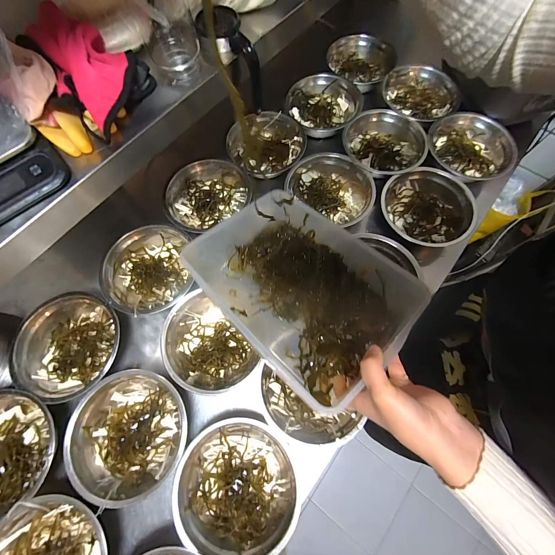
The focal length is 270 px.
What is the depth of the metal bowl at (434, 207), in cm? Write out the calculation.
Edges: (380, 207), (476, 207)
Actual span ≈ 20.9 cm
Span in the image = 476 - 380 = 96 px
Distance = focal length * actual span / span in the image = 270 * 20.9 / 96 = 58.8 cm
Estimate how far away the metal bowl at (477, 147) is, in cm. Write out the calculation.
Edges: (428, 147), (517, 147)
Actual span ≈ 20.9 cm
Span in the image = 517 - 428 = 89 px
Distance = focal length * actual span / span in the image = 270 * 20.9 / 89 = 63.4 cm
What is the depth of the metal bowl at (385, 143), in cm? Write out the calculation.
Edges: (342, 143), (427, 143)
Actual span ≈ 20.4 cm
Span in the image = 427 - 342 = 85 px
Distance = focal length * actual span / span in the image = 270 * 20.4 / 85 = 64.8 cm
